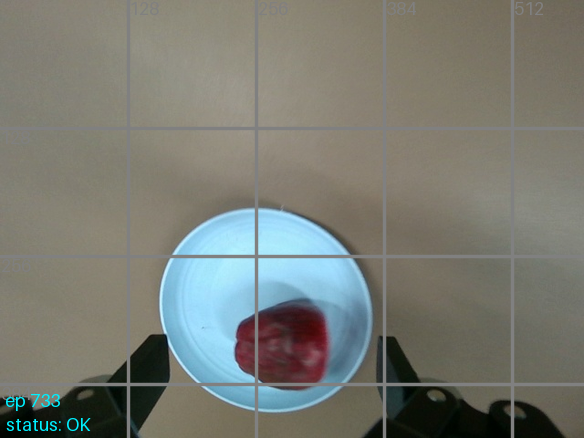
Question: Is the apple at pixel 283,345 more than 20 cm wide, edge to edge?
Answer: No

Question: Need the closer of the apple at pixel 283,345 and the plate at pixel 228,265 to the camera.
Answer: apple

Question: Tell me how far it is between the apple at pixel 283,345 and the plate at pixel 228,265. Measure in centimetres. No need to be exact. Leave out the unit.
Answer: 10

